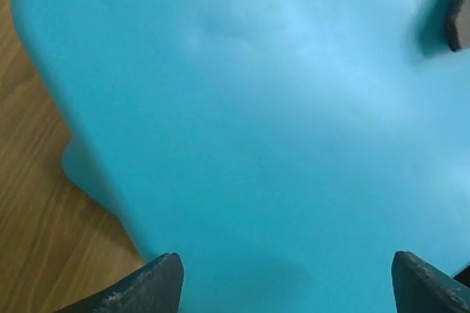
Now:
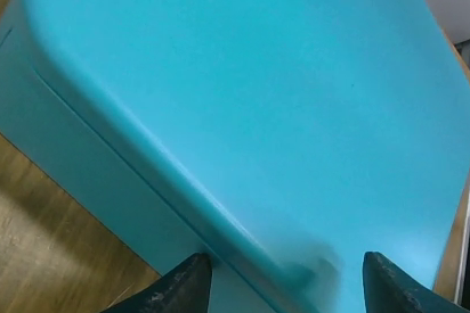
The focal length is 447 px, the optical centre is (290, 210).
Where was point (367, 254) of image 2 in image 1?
on the gripper
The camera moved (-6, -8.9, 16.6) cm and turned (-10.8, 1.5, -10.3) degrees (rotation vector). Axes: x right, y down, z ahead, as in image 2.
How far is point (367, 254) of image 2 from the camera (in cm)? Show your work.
Same point in image 1: it moves with the camera, so can't triangulate
Estimated depth ~ 14.6 cm
